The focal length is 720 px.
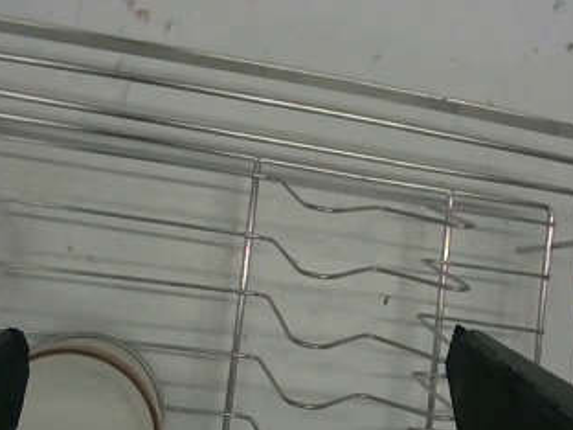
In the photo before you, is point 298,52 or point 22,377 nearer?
point 22,377

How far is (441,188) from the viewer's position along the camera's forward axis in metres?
0.423

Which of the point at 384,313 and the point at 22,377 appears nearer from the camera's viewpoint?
the point at 22,377

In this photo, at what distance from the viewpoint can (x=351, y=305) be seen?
0.398 metres

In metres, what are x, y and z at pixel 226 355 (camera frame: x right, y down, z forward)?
(-0.032, 0.075, 0.378)

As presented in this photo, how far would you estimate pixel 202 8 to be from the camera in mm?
404

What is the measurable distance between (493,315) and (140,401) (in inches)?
9.36

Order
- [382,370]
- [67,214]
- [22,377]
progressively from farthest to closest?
[382,370] > [67,214] > [22,377]

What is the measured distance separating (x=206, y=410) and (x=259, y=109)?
0.167 metres

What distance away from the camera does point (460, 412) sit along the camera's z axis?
0.469 feet

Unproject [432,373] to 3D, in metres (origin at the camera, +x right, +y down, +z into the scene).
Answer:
(0.082, 0.090, 0.401)

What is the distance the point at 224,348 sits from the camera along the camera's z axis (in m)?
0.378

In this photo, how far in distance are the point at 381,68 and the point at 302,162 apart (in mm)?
75

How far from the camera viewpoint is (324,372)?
1.275 ft

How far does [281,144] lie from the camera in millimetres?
401

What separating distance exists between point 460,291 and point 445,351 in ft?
0.119

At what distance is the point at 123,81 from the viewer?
1.271ft

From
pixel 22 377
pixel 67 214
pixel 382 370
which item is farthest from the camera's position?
pixel 382 370

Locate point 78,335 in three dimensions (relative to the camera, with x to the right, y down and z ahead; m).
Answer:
(-0.098, 0.057, 0.331)

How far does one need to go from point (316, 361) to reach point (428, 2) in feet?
0.732

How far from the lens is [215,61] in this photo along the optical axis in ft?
1.185

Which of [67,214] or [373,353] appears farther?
[373,353]

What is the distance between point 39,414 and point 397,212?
0.235 metres
